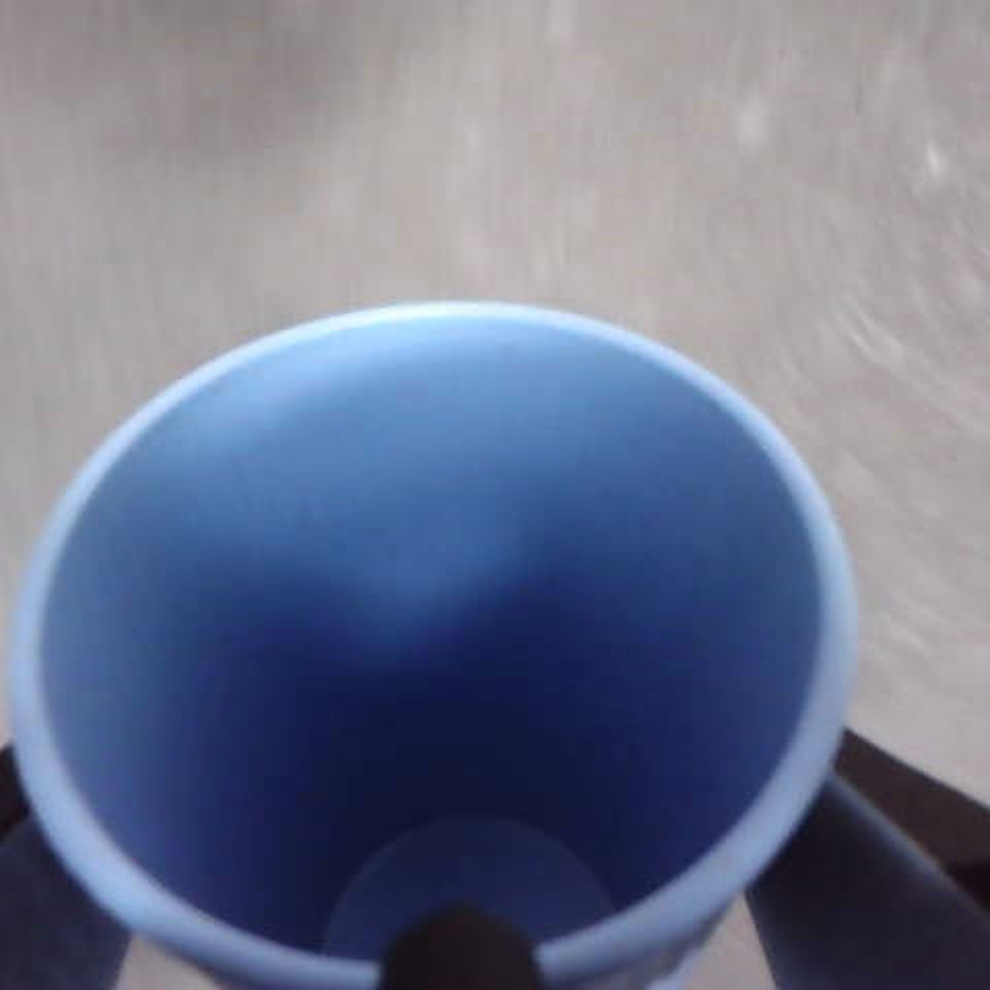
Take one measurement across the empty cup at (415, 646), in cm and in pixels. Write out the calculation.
Actual size: about 6.9 cm
Endpoints: (12, 655), (852, 638)
Size in pixels = sqrt((852 - 12)^2 + (655 - 638)^2) = 840 px
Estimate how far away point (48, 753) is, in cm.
7.3
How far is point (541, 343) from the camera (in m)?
0.10
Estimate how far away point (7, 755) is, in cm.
9.6
